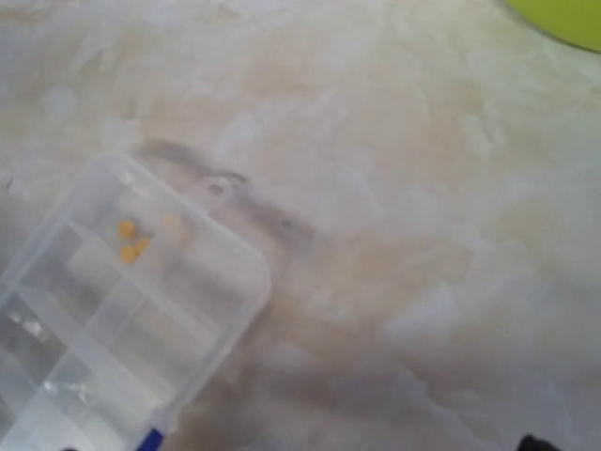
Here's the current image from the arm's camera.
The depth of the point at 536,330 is 13 cm.
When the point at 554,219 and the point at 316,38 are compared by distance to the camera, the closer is the point at 554,219.
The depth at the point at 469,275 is 13 cm.
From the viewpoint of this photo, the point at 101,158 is 16 cm away.
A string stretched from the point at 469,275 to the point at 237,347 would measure 7 cm.
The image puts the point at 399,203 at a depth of 14 cm.
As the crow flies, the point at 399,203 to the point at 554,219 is 5 cm.
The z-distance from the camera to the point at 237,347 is 14 cm.
